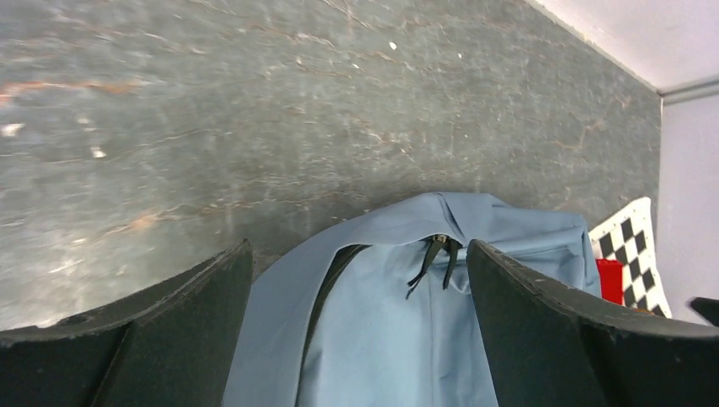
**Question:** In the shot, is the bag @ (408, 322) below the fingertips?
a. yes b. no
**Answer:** a

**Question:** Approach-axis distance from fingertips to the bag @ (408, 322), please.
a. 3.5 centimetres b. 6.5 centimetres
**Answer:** a

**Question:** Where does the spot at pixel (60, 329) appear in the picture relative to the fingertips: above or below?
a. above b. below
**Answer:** b

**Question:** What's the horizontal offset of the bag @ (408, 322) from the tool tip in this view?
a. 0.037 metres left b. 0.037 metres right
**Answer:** b

